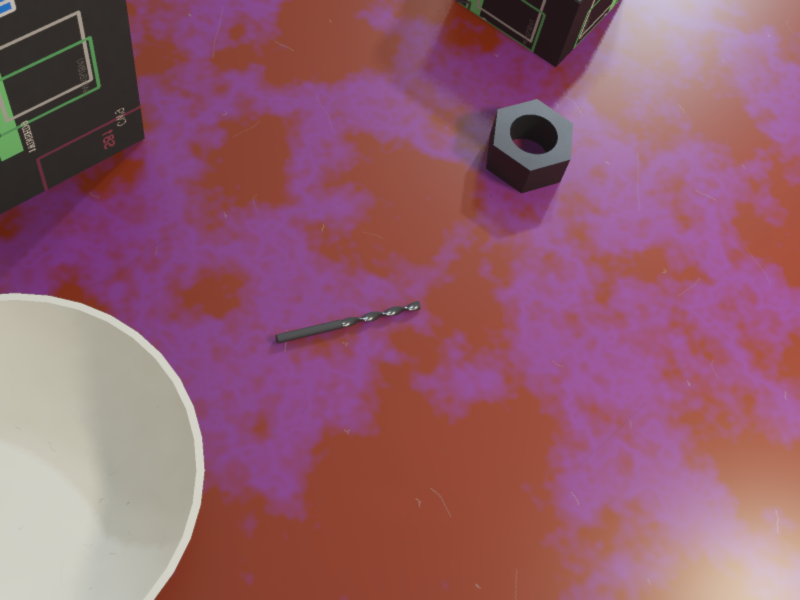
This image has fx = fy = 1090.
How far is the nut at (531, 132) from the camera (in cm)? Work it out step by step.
True size ≈ 4.8 cm
Edges: (524, 192), (535, 100)
Size in pixels = √((535 - 524)² + (192 - 100)²) = 93 px
Distance from the camera = focal length × true size / size in pixels = 1090 × 4.8 / 93 = 56.3 cm
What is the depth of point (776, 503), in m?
0.485
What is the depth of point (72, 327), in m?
0.454
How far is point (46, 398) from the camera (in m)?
0.460
